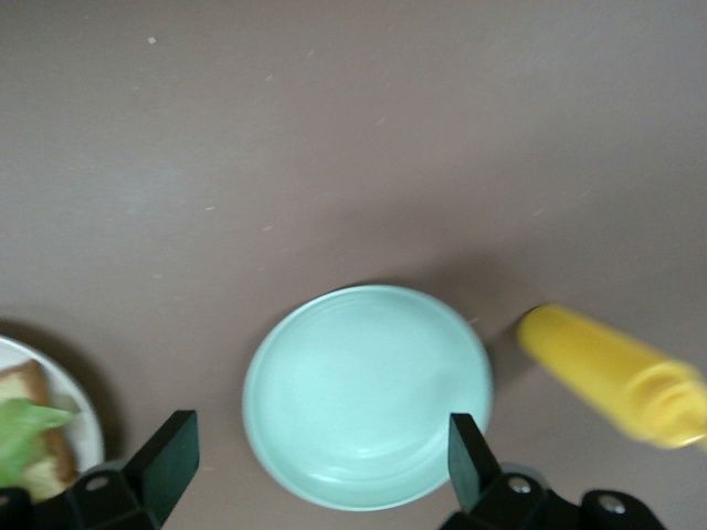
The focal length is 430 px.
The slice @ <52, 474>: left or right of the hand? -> left
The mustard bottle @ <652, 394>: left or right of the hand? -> right
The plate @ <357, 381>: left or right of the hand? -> right
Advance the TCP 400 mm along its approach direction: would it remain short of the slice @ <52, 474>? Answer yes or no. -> no
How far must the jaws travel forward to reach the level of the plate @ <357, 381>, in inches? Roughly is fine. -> 8 in
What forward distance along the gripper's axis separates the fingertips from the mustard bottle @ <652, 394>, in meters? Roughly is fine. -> 0.06 m
